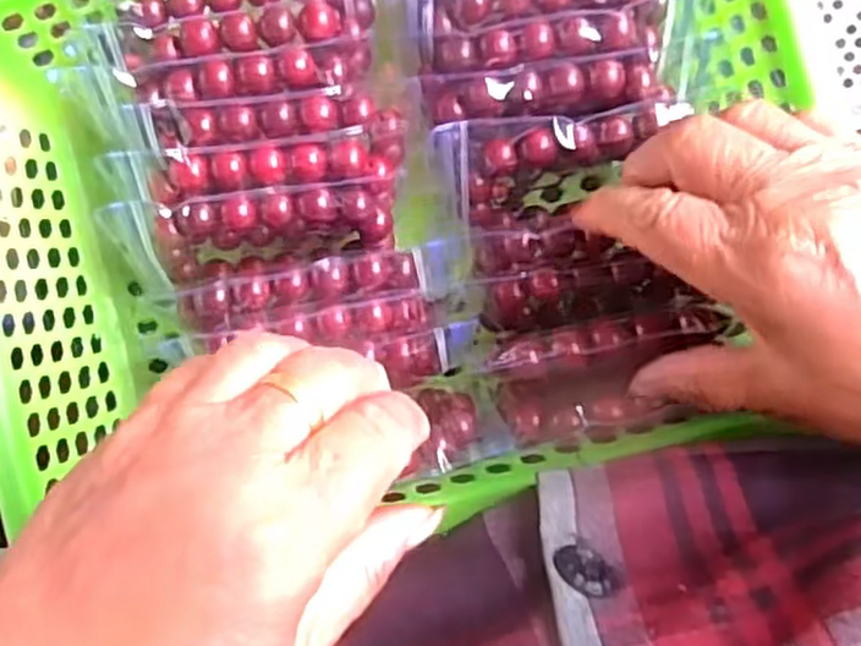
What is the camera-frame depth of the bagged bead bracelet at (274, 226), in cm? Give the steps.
Edge pixels: (157, 245), (392, 204)
Physical span parallel to the image plane: about 9.6 cm
Span in the image = sqrt((392 - 157)^2 + (245 - 204)^2) = 239 px
Focal length: about 850 px
Distance = focal length * physical span / span in the image = 850 * 9.6 / 239 = 34.1 cm
